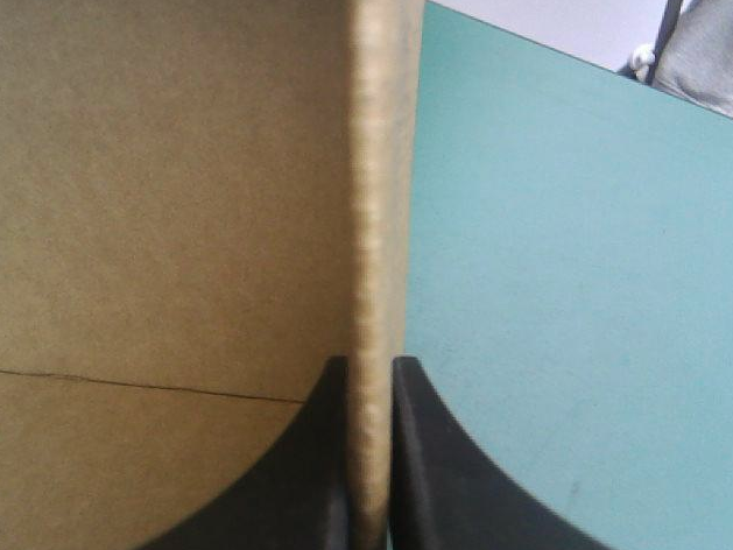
Depth of the surface at (152, 379) from the viewer?
Answer:
195 millimeters
Depth of the box seen at (170, 226) from the viewer?
Answer:
175 millimeters
Depth of the surface at (37, 199) from the viewer?
Answer:
175 millimeters
Depth of the surface at (133, 346) from the viewer?
Answer:
191 millimeters
Depth of the surface at (563, 202) from the viewer?
Answer:
480 millimeters
Depth of the surface at (69, 76) from the viewer?
Answer:
162 millimeters
Estimate the camera's range to the surface at (562, 509).
Answer:
394 millimeters
